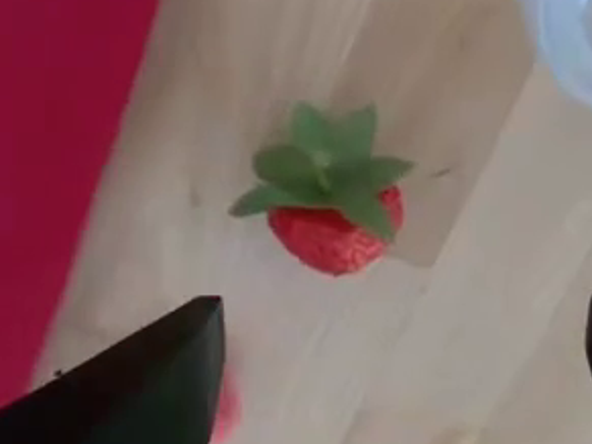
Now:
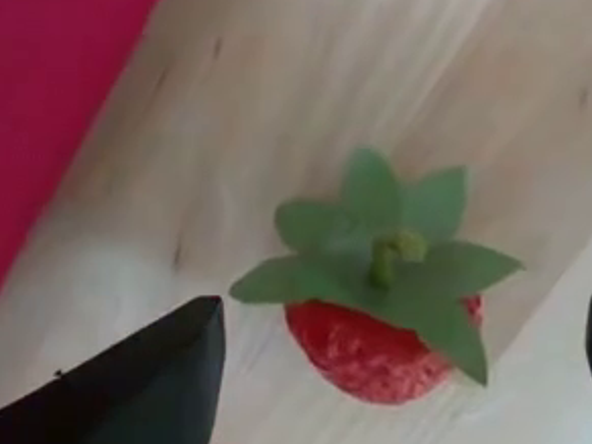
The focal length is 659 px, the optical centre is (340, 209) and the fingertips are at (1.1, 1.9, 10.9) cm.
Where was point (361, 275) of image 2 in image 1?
[311, 189]
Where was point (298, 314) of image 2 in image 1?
[275, 220]
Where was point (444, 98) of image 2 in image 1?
[360, 53]
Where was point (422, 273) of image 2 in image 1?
[350, 180]
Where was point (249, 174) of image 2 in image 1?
[232, 127]
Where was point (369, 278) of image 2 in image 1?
[317, 189]
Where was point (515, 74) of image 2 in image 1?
[408, 30]
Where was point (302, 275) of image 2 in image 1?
[274, 195]
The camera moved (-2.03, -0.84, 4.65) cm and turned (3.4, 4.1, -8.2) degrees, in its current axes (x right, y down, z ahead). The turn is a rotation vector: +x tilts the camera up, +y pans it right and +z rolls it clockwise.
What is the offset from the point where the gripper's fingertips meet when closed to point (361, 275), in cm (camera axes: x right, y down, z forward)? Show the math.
Same point in image 1: (311, 189)
Lens distortion: small
With the camera's turn undone = (311, 189) rotated by (-3.4, -4.1, 8.2) degrees = (264, 221)
Shift in x = 264 − 361 = -97 px
Pixels from centre = 264 − 340 = -76 px
Depth = (focal length × move right − pixels from centre × move ahead) / shift = (659 × (-2.03) − (-76) × 4.65) / (-97) = (-1337.77 − (-353.4)) / (-97) = -984.37 / (-97) = 10.1 cm
Right of the camera = (x − centre x) × depth / focal length = (361 − 340) × 10.1 / 659 = 0.3 cm
Down from the camera = (y − centre y) × depth / focal length = (275 − 209) × 10.1 / 659 = 1.0 cm
From the fingertips = (right, down, depth) − fingertips = (0.3, 1.0, 10.1) − (1.1, 1.9, 10.9) = (-0.8, -0.9, -0.8) cm
Between the fingers? maybe
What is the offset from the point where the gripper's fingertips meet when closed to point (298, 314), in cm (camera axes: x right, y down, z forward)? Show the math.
Same point in image 1: (275, 220)
Lens distortion: small
With the camera's turn undone = (275, 220) rotated by (-3.4, -4.1, 8.2) degrees = (223, 246)
Shift in x = 223 − 298 = -75 px
Pixels from centre = 223 − 340 = -117 px
Depth = (focal length × move right − pixels from centre × move ahead) / shift = (659 × (-2.03) − (-117) × 4.65) / (-75) = (-1337.77 − (-544.05)) / (-75) = -793.72 / (-75) = 10.6 cm
Right of the camera = (x − centre x) × depth / focal length = (298 − 340) × 10.6 / 659 = -0.7 cm
Down from the camera = (y − centre y) × depth / focal length = (314 − 209) × 10.6 / 659 = 1.7 cm
From the fingertips = (right, down, depth) − fingertips = (-0.7, 1.7, 10.6) − (1.1, 1.9, 10.9) = (-1.8, -0.2, -0.3) cm
Between the fingers? yes
